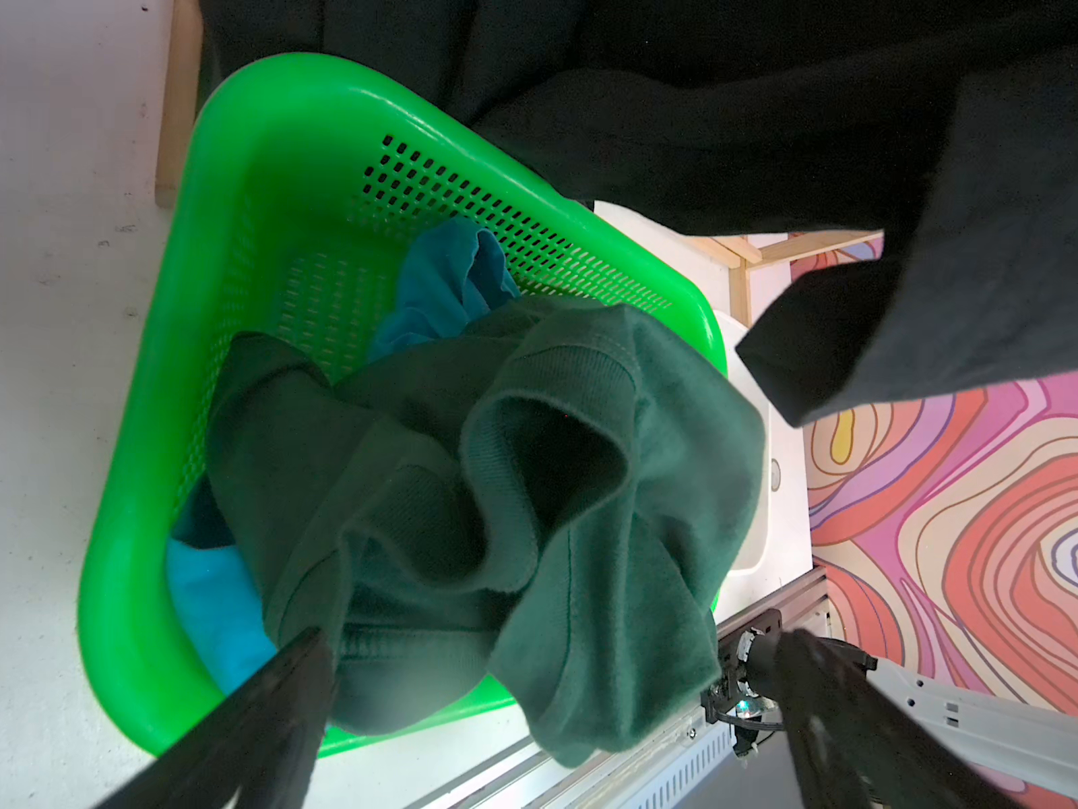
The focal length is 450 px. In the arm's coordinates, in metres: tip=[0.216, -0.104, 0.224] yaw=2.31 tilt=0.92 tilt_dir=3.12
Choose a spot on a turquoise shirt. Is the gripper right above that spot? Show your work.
Turquoise shirt: pixel (205, 603)
Going straight down, the gripper lands at: (405, 590)
Offset right in the picture ≈ -0.046 m
Offset up in the picture ≈ -0.006 m
Picture right, in the arm's axes = (cos(yaw), sin(yaw)) = (cos(2.31), sin(2.31)) = (-0.674, 0.739)
Picture up, in the arm's axes = (-sin(yaw), cos(yaw)) = (-0.739, -0.674)
Move = offset right · picture right + offset up · picture up = -0.046 · (-0.674, 0.739) + (-0.006) · (-0.739, -0.674) = (0.035, -0.030) m
Goal = tip + move = (0.216, -0.104) + (0.035, -0.030) = (0.251, -0.134) m
Length of the move = √(0.035² + (-0.030)²) = 0.046 m
Lined up (within 0.02 m)? 0.046 ≥ 0.02, so no
